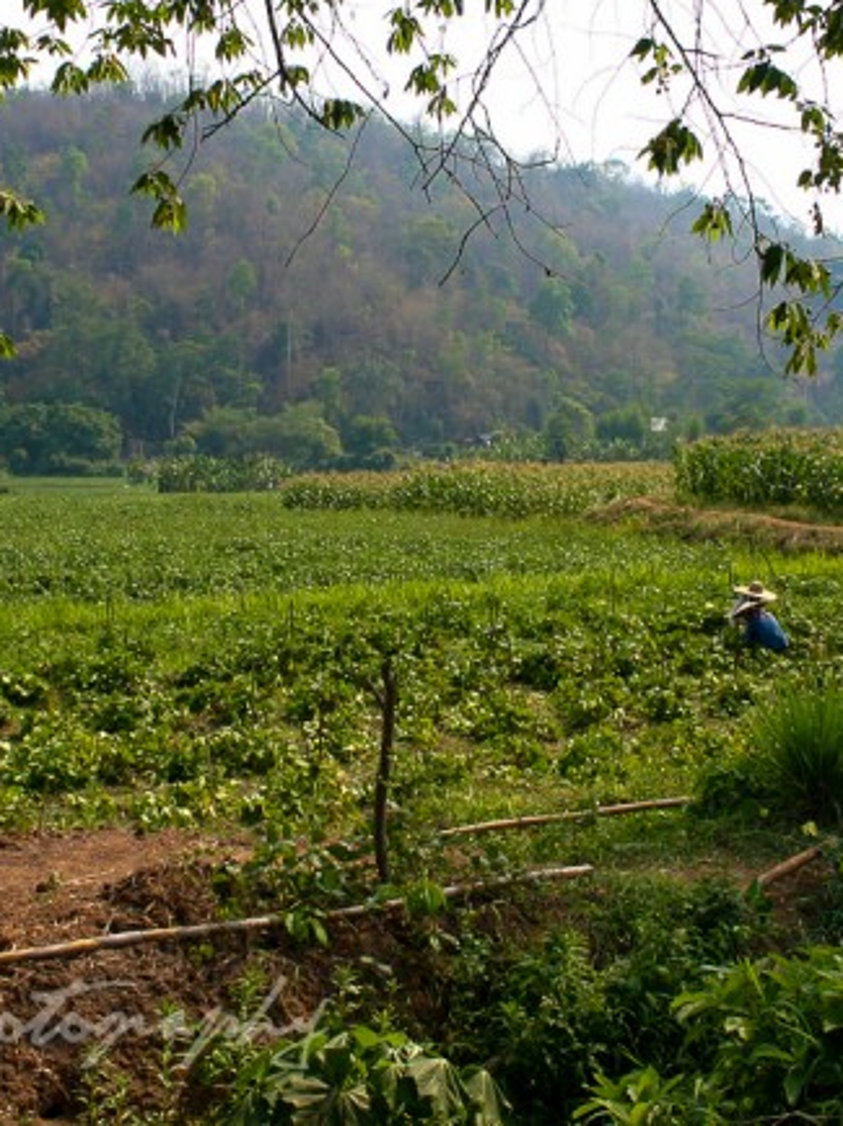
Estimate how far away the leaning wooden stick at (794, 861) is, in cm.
502.0
